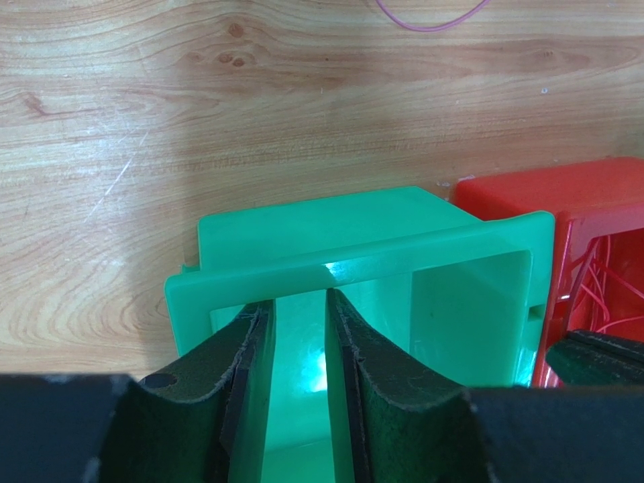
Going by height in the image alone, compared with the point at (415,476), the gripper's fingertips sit higher.
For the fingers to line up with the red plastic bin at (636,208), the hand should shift 4.5 in right.
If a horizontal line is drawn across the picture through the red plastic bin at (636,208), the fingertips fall below it.
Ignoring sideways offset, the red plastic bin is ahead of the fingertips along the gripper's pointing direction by 0.9 in.
